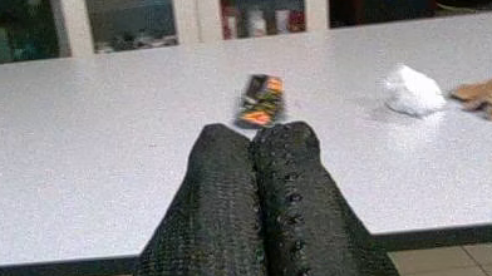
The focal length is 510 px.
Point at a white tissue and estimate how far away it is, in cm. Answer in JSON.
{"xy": [413, 93], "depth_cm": 54.1}
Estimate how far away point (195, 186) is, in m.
0.07
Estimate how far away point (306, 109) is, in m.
0.59
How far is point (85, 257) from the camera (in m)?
0.36
